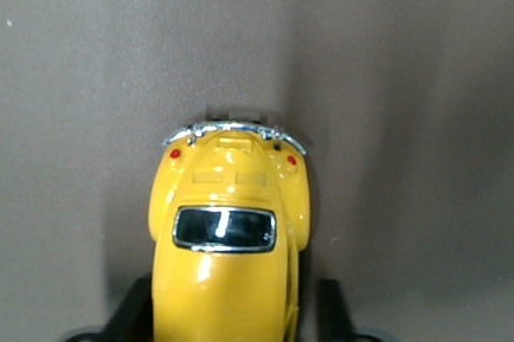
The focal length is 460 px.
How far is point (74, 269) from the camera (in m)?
0.153
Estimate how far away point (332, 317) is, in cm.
13.2
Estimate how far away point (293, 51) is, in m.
0.136
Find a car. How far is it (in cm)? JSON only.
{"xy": [226, 243], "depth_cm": 11.8}
